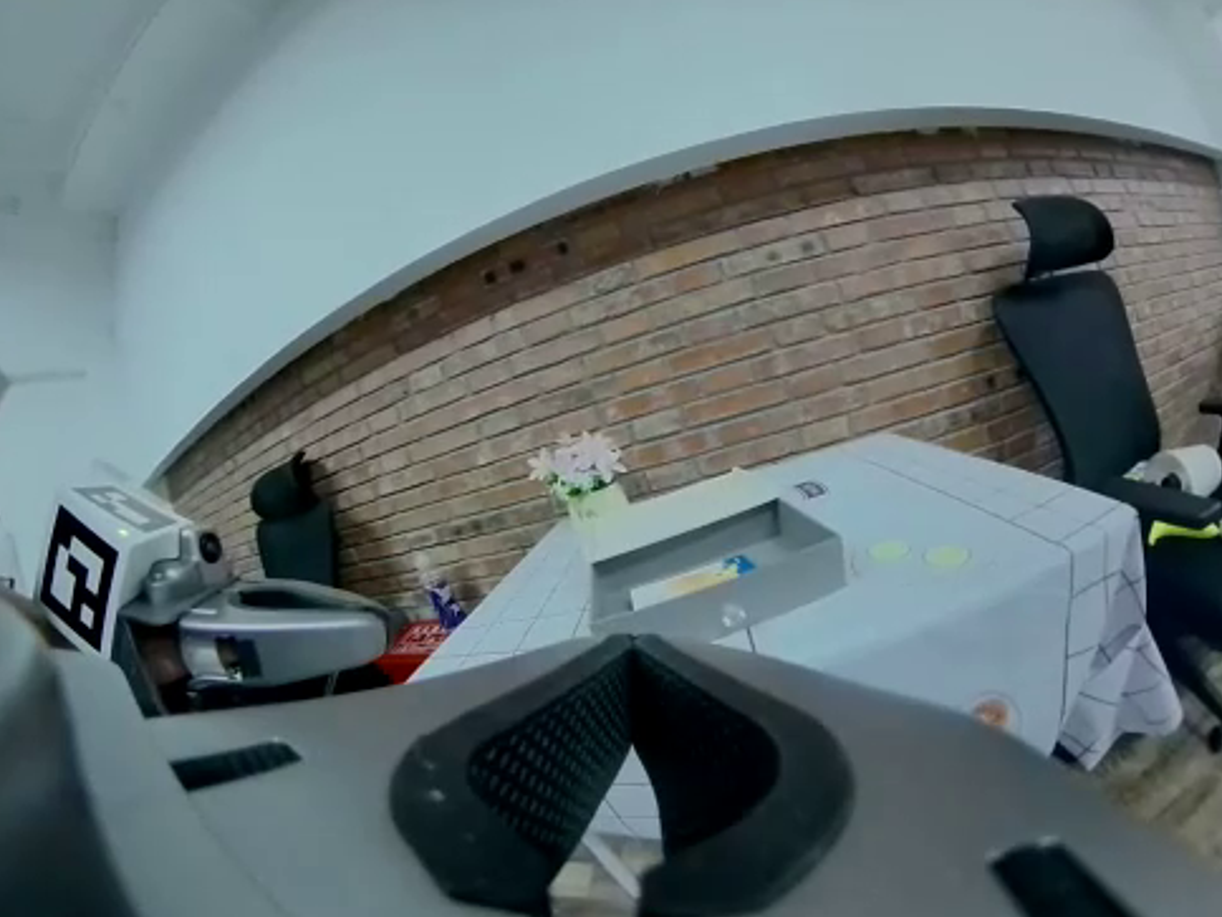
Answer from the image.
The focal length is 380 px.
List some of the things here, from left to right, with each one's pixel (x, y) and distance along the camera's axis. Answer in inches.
- black office chair: [294, 526]; 38.0 in
- red box: [417, 640]; 39.4 in
- flower bouquet: [584, 471]; 28.4 in
- gray tray: [799, 559]; 12.6 in

